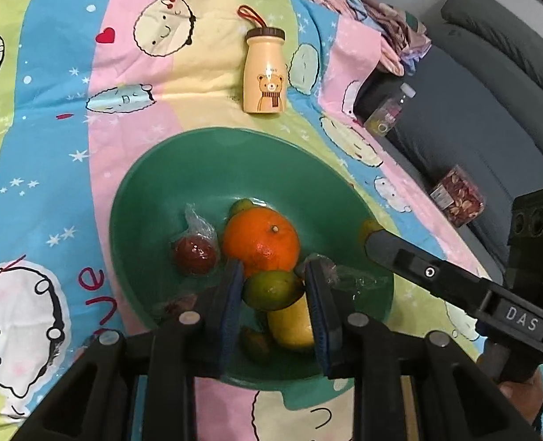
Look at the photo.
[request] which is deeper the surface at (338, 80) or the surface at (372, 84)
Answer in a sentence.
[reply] Between the surface at (372, 84) and the surface at (338, 80), the one that lies farther from the camera is the surface at (372, 84).
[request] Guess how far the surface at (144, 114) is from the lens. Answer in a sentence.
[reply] The distance between the camera and the surface at (144, 114) comes out to 30.8 centimetres.
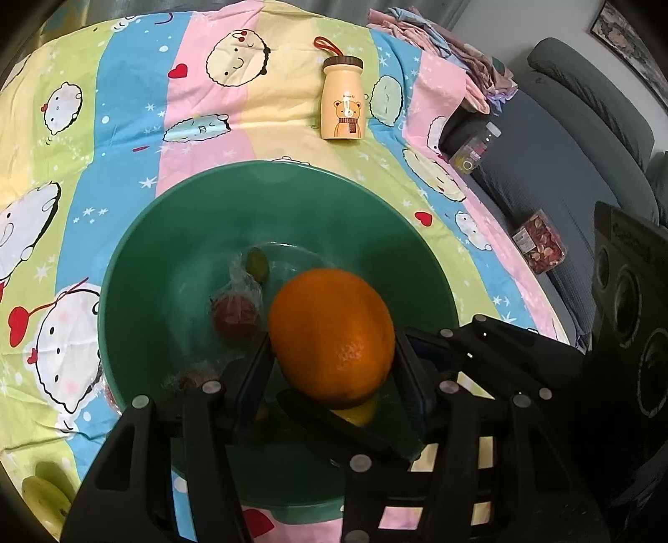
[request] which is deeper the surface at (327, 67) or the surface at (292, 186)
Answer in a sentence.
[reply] Between the surface at (292, 186) and the surface at (327, 67), the one that lies farther from the camera is the surface at (327, 67).
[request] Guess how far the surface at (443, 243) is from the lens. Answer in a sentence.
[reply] The distance between the camera and the surface at (443, 243) comes out to 31.7 centimetres.
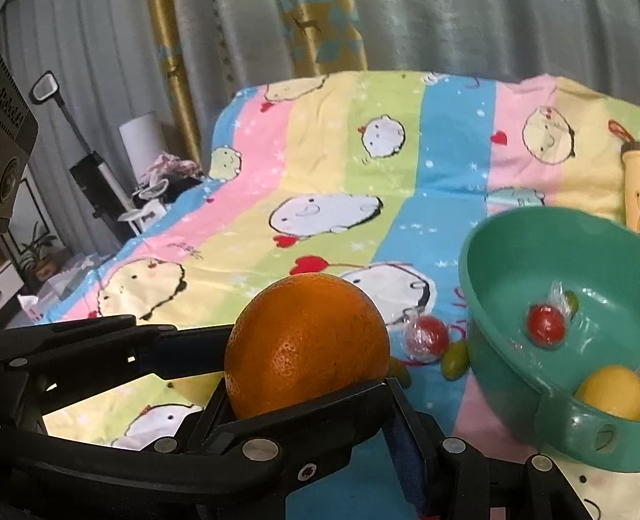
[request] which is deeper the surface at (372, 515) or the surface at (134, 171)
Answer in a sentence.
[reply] Between the surface at (134, 171) and the surface at (372, 515), the one that lies farther from the camera is the surface at (134, 171).
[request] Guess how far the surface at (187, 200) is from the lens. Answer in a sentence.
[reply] The distance between the camera and the surface at (187, 200) comes out to 58.3 centimetres.
